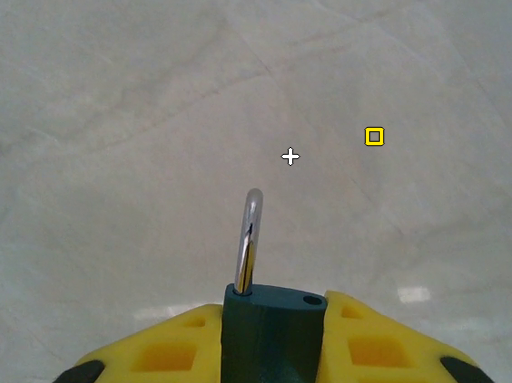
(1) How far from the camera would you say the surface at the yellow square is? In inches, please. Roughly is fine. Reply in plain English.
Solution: From where the picture was taken, the surface at the yellow square is about 5 inches away.
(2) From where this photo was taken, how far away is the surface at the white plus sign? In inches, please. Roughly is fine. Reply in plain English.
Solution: The range from the camera to the surface at the white plus sign is 6 inches.
